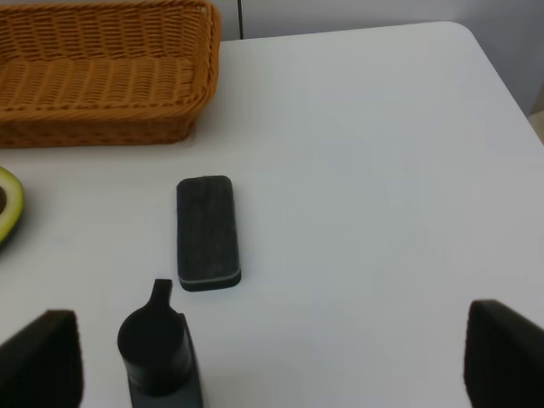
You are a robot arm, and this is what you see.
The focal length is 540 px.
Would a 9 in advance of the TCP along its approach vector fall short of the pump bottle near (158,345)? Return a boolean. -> false
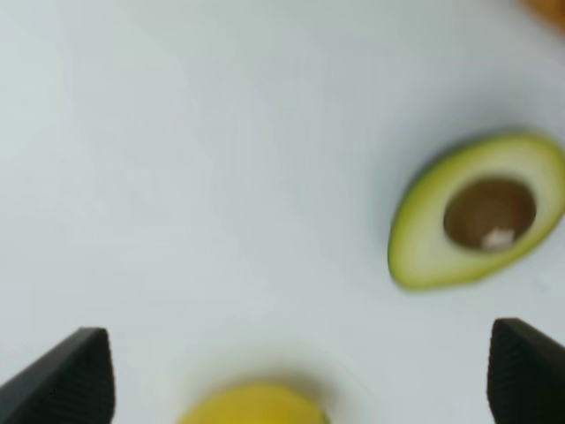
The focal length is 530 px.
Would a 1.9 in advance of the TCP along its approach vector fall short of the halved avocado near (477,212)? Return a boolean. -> true
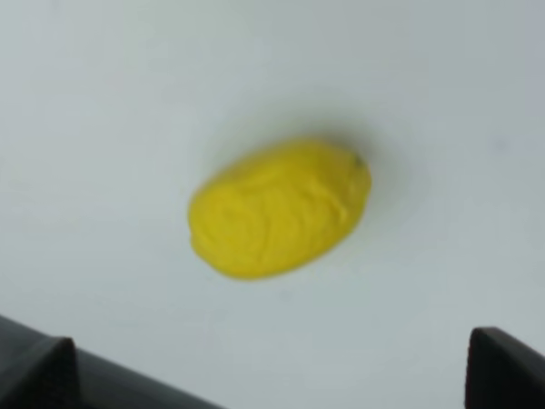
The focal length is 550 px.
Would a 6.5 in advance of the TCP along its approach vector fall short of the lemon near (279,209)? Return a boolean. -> false
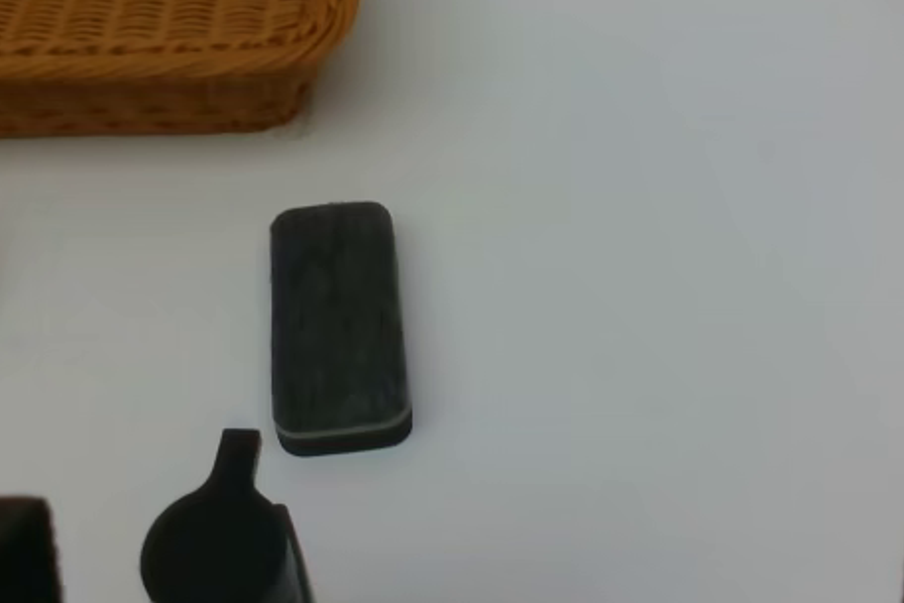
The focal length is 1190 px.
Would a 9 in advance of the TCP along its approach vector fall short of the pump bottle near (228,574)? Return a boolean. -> false
